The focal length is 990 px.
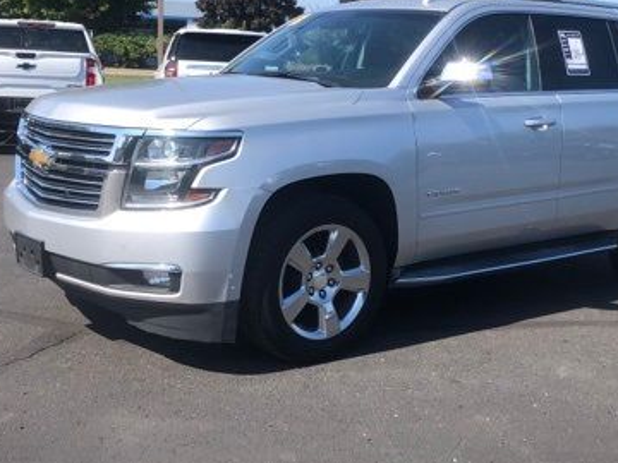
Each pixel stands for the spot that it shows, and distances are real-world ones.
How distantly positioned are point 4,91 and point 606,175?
8.65m

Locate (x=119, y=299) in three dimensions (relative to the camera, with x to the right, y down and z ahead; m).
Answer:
(-0.88, 0.31, 4.68)

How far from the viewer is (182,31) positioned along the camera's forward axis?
15.0 meters

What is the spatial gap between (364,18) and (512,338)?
7.03 feet

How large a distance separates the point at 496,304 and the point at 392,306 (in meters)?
0.70

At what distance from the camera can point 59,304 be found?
238 inches

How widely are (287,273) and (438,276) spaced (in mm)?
957

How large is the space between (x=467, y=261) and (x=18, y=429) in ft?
8.79

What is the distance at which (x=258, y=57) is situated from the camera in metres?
6.27

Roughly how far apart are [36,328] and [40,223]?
0.87 meters

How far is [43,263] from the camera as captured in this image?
4.98 meters

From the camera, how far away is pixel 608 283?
23.4 ft

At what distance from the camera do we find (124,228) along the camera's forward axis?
4.59m

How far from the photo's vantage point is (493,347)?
5494 millimetres

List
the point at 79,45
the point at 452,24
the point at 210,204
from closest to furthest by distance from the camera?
the point at 210,204 < the point at 452,24 < the point at 79,45

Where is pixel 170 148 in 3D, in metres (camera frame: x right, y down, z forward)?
(-0.63, -0.38, 4.56)

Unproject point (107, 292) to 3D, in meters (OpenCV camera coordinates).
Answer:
(-0.94, 0.28, 4.70)

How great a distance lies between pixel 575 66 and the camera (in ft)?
20.6

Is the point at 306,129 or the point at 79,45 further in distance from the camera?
the point at 79,45

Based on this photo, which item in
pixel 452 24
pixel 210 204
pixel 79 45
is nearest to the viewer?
pixel 210 204

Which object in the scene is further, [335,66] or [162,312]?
[335,66]

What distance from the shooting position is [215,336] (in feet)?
15.4

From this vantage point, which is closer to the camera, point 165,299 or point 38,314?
point 165,299
